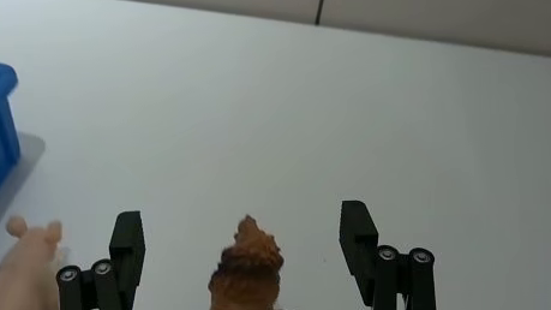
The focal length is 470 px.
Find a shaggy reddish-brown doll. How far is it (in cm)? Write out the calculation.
Location: (245, 279)
Edge pixels: (219, 266), (278, 274)
Apparent size = √((278 - 219)² + (274 - 266)²) = 60 px
Real size ≈ 2.8 cm
Distance from the camera = focal length · real size / apparent size = 470 · 2.8 / 60 = 21.9 cm
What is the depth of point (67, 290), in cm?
14.1
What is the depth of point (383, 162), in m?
0.37
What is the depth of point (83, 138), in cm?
36.8
